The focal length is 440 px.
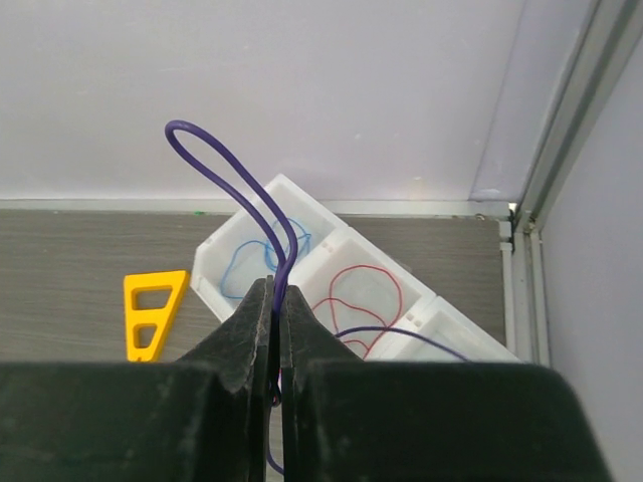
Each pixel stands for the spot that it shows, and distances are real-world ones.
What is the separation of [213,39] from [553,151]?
1.141ft

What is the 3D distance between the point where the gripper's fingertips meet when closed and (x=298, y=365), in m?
0.07

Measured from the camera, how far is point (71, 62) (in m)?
0.45

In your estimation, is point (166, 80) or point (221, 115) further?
point (221, 115)

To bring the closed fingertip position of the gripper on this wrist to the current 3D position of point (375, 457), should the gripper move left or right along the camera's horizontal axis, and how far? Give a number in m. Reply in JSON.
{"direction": "right", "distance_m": 0.020}

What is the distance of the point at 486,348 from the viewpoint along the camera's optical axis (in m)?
0.41

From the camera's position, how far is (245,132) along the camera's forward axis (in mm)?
514

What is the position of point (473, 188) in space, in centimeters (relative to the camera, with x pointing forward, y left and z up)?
(55.9, -18.8, 6.6)

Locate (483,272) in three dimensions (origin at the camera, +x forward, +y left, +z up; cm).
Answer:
(52.1, -18.7, -3.7)

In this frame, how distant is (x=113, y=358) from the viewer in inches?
21.98

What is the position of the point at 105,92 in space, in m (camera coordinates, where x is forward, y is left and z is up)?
(0.481, 0.249, 0.172)

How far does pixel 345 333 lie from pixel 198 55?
341 mm

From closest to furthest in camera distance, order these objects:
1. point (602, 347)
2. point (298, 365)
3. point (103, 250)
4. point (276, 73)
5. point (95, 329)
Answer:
point (298, 365) → point (602, 347) → point (276, 73) → point (95, 329) → point (103, 250)

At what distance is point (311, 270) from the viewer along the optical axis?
474 millimetres

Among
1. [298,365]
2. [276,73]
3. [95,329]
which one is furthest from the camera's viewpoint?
[95,329]

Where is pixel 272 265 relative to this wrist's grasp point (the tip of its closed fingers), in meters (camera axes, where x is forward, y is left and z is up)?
(0.424, 0.049, -0.015)

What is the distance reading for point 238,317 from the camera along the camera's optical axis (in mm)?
106

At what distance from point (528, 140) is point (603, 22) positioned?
154 millimetres

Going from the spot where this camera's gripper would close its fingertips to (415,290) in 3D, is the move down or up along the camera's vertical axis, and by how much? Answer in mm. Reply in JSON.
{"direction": "down", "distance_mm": 32}

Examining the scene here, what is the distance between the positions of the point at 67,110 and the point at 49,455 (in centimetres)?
60.1

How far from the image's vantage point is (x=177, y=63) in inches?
16.98

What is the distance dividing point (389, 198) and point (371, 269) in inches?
4.88

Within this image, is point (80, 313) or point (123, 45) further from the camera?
point (80, 313)

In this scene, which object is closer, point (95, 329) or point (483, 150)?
point (483, 150)

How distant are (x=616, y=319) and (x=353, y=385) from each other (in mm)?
376

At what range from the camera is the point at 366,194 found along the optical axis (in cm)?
59.8

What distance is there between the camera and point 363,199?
61.1cm
